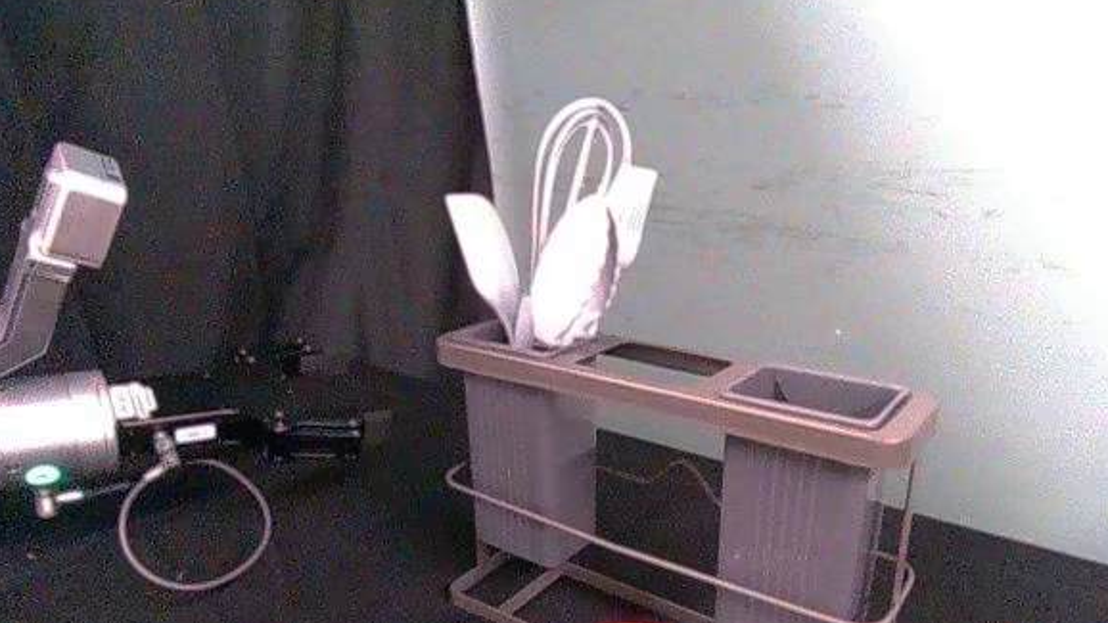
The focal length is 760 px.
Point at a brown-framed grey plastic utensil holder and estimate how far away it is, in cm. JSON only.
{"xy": [811, 436], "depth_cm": 28.0}
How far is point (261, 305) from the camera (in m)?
0.907
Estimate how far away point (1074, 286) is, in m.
0.686
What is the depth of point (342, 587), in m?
0.463
